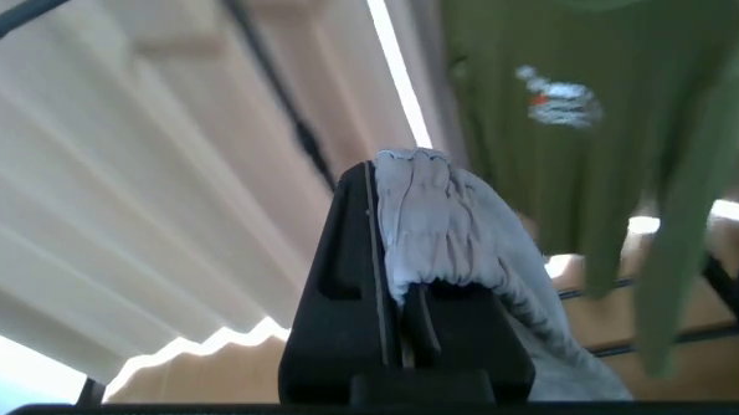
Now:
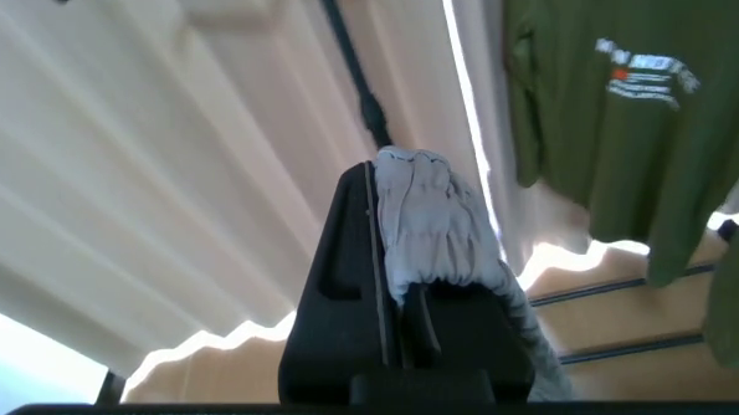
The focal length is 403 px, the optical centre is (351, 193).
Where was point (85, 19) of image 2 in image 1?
[38, 47]
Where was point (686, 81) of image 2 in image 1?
[596, 107]
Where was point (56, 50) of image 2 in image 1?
[14, 75]
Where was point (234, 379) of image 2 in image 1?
[210, 384]
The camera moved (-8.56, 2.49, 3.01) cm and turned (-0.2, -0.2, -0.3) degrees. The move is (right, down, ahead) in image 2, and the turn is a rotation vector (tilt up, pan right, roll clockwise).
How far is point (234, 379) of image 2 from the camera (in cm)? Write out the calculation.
Same point in image 1: (210, 384)
Lens distortion: small
With the camera's turn undone = (210, 384) rotated by (0.2, 0.2, 0.3) degrees = (211, 381)
Disparity in x = 211 - 234 = -23 px
Pixels from centre = 211 - 351 = -140 px
Depth = (focal length · move right - pixels from centre · move ahead) / disparity = (403 · (-8.56) - (-140) · 3.01) / (-23) = (-3449.68 - (-421.4)) / (-23) = -3028.28 / (-23) = 131.7 cm
